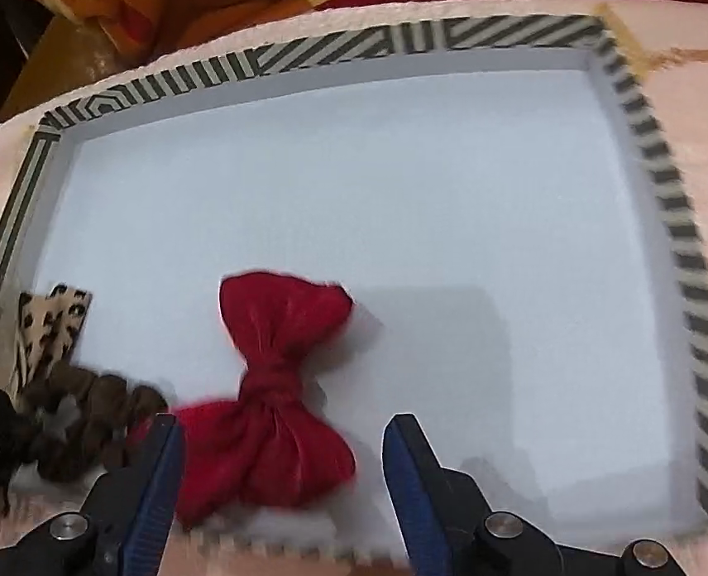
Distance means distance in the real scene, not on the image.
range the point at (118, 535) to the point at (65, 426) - 15.4 cm
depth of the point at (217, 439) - 17.4 cm
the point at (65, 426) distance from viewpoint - 19.5 cm
